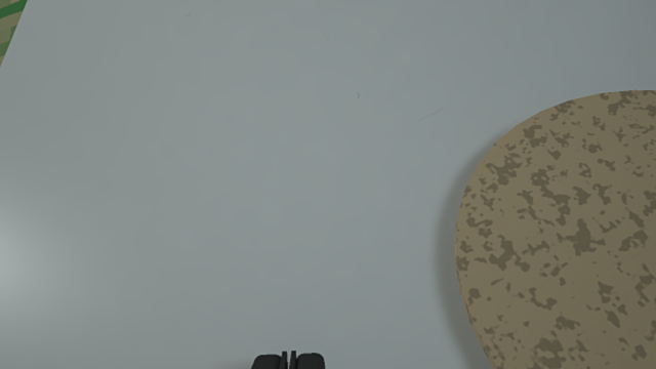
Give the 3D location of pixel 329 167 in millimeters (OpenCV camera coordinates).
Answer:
(0, -5, 133)

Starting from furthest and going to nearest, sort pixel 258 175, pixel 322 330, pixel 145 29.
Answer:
pixel 145 29, pixel 258 175, pixel 322 330

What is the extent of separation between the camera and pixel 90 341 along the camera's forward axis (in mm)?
115

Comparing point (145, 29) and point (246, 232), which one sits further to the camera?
point (145, 29)

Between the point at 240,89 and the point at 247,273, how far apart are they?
0.241 feet

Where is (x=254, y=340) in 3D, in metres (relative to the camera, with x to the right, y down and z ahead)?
(-0.019, 0.040, 0.108)

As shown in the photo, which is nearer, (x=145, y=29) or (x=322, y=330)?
(x=322, y=330)

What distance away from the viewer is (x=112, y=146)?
0.155 meters

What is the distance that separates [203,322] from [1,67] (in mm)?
169

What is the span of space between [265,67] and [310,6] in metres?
0.038

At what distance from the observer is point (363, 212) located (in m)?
0.122

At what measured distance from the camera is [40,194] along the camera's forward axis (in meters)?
0.148

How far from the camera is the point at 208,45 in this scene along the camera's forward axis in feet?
0.580

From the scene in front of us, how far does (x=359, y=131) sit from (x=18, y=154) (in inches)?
5.09

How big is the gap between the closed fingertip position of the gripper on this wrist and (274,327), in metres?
0.013

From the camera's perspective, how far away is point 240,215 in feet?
0.422

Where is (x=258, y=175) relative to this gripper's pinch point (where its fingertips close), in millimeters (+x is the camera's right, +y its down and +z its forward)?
(-13, -45, 38)

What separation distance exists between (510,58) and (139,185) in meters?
0.132

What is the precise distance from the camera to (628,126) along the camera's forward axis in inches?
4.63

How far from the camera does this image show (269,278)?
11.6 centimetres

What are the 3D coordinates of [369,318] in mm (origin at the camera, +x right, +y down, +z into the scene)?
(10, 33, 106)

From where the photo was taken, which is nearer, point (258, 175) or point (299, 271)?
point (299, 271)

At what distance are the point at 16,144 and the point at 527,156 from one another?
0.597ft

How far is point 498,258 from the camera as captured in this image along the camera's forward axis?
0.104m

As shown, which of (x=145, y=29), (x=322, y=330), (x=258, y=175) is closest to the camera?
(x=322, y=330)
